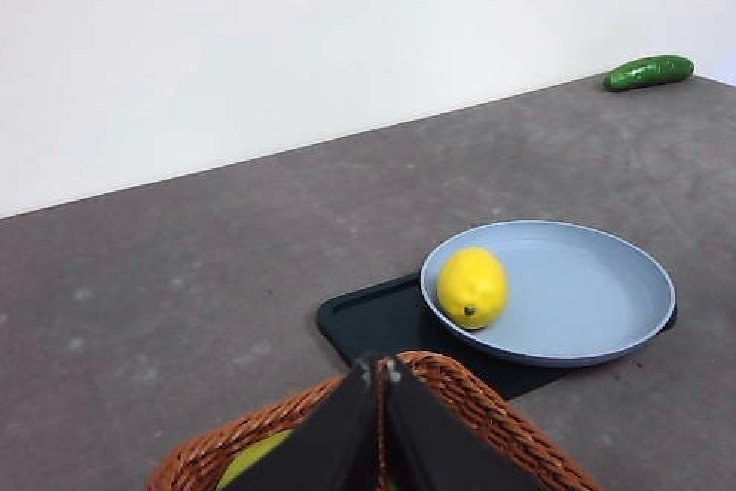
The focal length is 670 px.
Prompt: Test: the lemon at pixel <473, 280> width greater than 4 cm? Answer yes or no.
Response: Yes.

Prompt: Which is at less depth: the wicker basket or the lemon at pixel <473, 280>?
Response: wicker basket

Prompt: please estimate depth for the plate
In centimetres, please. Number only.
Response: 58.1

